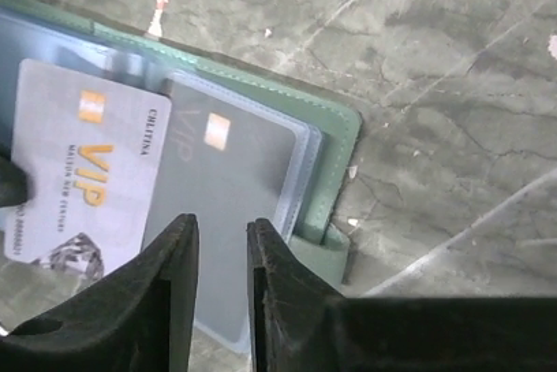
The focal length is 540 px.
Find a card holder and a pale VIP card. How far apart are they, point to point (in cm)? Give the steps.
Card holder: pixel (318, 242), depth ≈ 18.2 cm
Pale VIP card: pixel (88, 131), depth ≈ 19.2 cm
Difference in the image plane ≈ 9.0 cm
Depth difference = 19.2 - 18.2 = 1.0 cm
Distance = √(difference in the image plane² + depth difference²) = √(9.0² + 1.0²) = 9.1 cm
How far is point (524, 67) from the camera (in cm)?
14.8
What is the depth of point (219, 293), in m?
0.194
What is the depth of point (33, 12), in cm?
20.6
